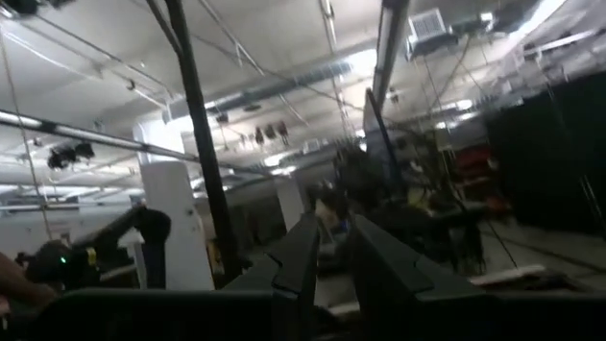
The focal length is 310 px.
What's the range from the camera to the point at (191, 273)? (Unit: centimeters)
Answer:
roughly 384 cm
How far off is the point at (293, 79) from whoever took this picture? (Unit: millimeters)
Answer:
roughly 3940 mm
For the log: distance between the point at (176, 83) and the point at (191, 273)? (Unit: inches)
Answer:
roughly 89 in
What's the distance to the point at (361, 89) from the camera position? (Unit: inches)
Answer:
roughly 187 in
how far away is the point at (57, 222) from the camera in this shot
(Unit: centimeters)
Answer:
roughly 442 cm
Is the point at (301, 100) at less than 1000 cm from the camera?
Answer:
yes
